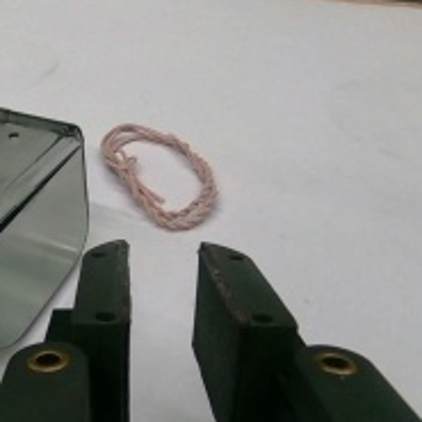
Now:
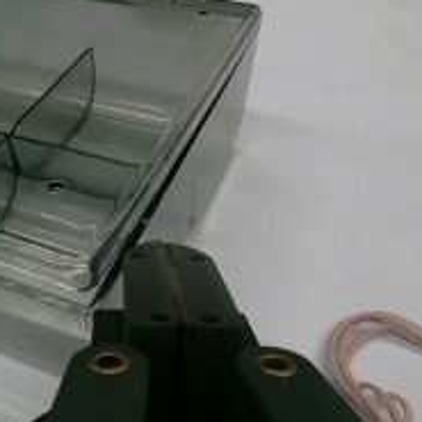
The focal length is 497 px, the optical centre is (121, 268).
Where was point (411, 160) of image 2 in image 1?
[362, 266]
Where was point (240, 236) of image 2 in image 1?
[182, 361]
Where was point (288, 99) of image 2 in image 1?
[237, 196]
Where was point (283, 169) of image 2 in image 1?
hidden
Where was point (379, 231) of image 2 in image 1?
hidden
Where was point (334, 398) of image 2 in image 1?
on the gripper
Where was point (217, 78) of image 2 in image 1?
moved
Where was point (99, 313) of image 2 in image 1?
on the gripper
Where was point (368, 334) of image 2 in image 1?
out of view
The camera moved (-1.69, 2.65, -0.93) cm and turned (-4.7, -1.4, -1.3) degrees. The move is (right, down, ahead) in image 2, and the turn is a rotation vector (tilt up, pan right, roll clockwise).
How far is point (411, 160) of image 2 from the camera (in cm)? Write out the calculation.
Same point in image 1: (362, 266)
Lens distortion: small
With the camera's turn undone = (362, 266) rotated by (4.7, 1.4, 1.3) degrees = (378, 231)
Parallax in y = 231 - 160 = 71 px
Pixels from centre = 231 - 268 = -37 px
Depth = (focal length × move down - pixels from centre × move ahead) / parallax = (497 × 2.65 - (-37) × (-0.93)) / 71 = (1317.05 - 34.41) / 71 = 1282.64 / 71 = 18.1 cm
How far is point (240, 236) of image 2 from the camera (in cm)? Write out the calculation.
Same point in image 1: (182, 361)
Lens distortion: small
With the camera's turn undone = (182, 361) rotated by (4.7, 1.4, 1.3) degrees = (192, 321)
Parallax in y = 321 - 236 = 85 px
Pixels from centre = 321 - 268 = 53 px
Depth = (focal length × move down - pixels from centre × move ahead) / parallax = (497 × 2.65 - 53 × (-0.93)) / 85 = (1317.05 - (-49.29)) / 85 = 1366.34 / 85 = 16.1 cm
